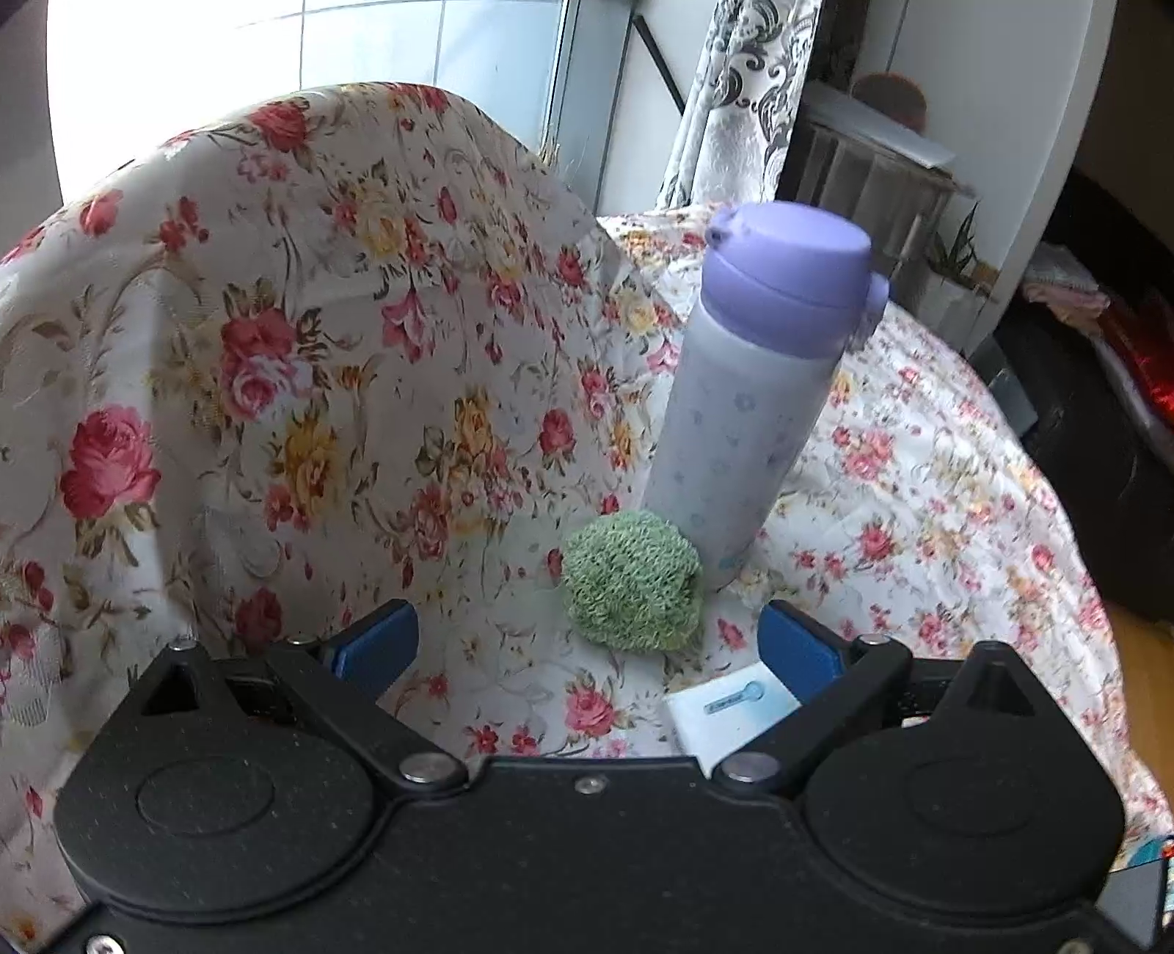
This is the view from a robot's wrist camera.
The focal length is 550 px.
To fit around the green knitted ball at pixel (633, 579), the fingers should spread 5.8 centimetres.
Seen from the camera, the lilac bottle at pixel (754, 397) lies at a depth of 18.3 centimetres.
